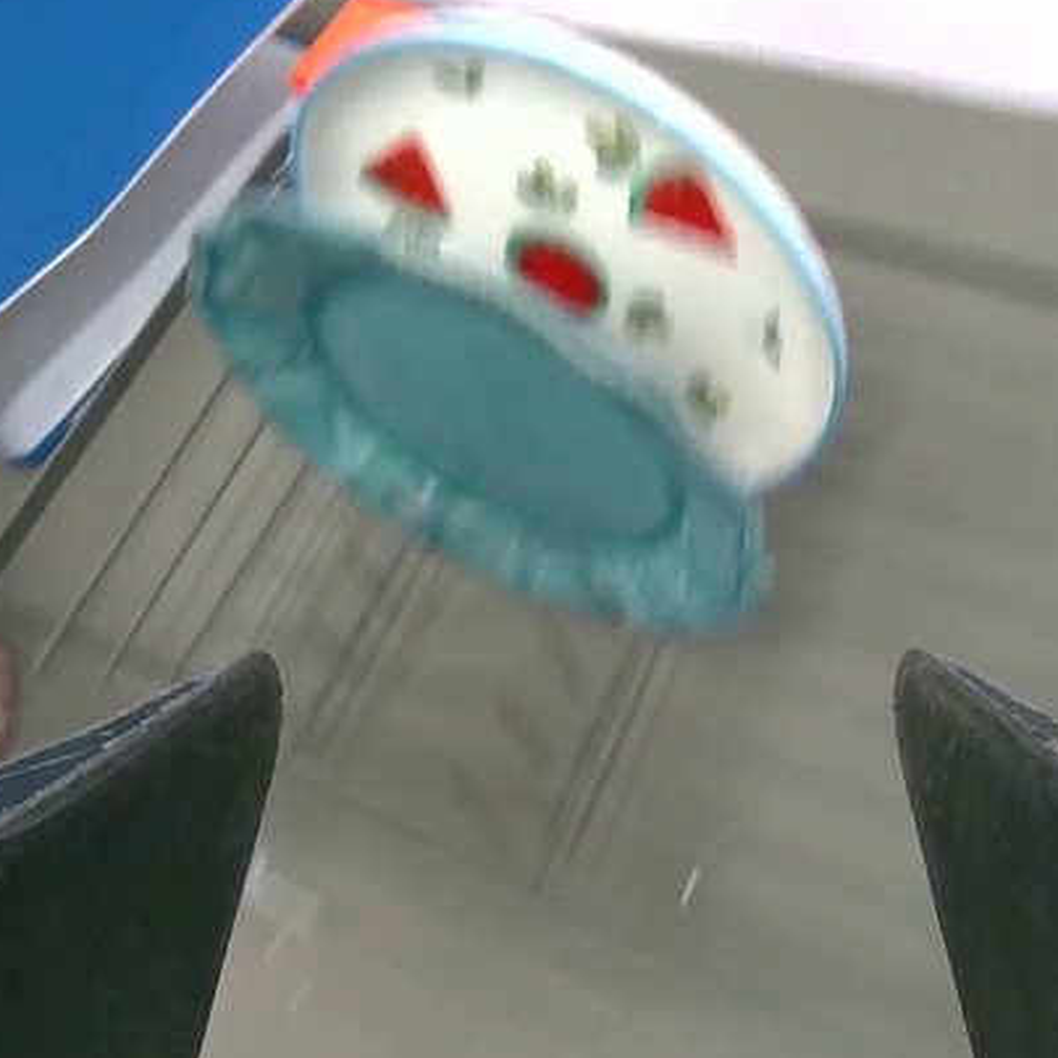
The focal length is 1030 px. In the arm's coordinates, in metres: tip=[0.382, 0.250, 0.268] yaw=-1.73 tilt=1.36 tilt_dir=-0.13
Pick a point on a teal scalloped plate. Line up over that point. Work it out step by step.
Teal scalloped plate: pixel (481, 437)
Going straight down, the gripper lands at: (692, 917)
Offset right in the image ≈ -0.059 m
Offset up in the image ≈ 0.139 m
Image right, in the arm's axes = (cos(yaw), sin(yaw)) = (cos(-1.73), sin(-1.73)) = (-0.159, -0.987)
Image up, in the arm's axes = (-sin(yaw), cos(yaw)) = (0.987, -0.159)
Move = offset right · image right + offset up · image up = -0.059 · (-0.159, -0.987) + 0.139 · (0.987, -0.159) = (0.147, 0.036) m
Target = tip + move = (0.382, 0.250) + (0.147, 0.036) = (0.529, 0.286) m
Length of the move = √(0.147² + 0.036²) = 0.151 m
Lined up already (within 0.02 m)? 0.151 ≥ 0.02, so no
